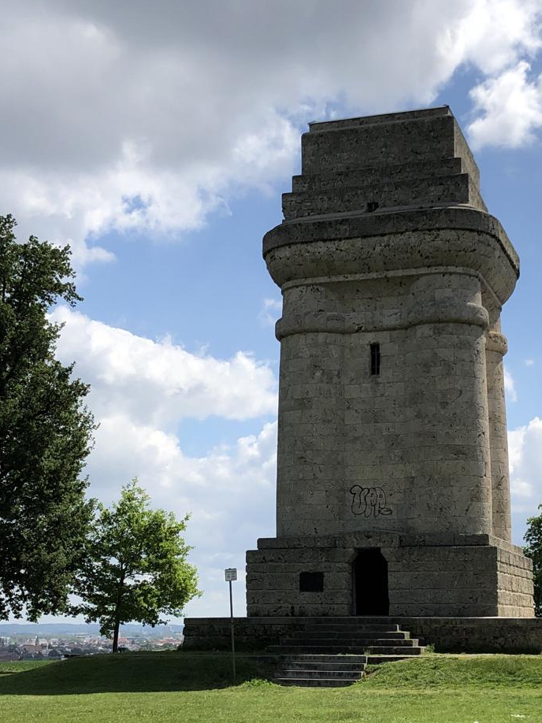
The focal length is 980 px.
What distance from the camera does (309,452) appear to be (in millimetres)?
29366

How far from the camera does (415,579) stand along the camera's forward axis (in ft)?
87.0

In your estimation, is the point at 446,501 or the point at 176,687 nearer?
the point at 176,687

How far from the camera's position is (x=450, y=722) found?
14.7 meters

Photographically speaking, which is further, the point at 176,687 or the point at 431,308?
the point at 431,308

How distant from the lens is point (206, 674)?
73.8 ft

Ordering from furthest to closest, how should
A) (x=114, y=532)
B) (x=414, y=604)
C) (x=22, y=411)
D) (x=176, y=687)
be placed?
(x=114, y=532) → (x=22, y=411) → (x=414, y=604) → (x=176, y=687)

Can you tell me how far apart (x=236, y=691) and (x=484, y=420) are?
1227 cm

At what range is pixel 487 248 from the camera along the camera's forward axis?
29735 mm

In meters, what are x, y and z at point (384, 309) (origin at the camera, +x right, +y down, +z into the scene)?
(3.49, -1.56, 30.23)

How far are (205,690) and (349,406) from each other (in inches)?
457

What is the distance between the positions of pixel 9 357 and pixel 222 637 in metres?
14.3

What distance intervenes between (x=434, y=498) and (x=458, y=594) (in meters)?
3.03

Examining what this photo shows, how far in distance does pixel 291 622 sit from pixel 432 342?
9205 millimetres

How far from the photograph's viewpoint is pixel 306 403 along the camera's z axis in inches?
1173

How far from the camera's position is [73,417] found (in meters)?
37.1

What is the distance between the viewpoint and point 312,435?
29.5 m

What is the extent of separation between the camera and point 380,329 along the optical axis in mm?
30134

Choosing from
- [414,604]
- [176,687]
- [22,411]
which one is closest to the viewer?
[176,687]

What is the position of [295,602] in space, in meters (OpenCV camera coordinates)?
(0.69, 6.88, 27.24)

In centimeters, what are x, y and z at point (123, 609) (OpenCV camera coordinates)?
(-776, 1310, 5041)

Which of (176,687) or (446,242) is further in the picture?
(446,242)

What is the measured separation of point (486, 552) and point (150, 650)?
9.91 meters
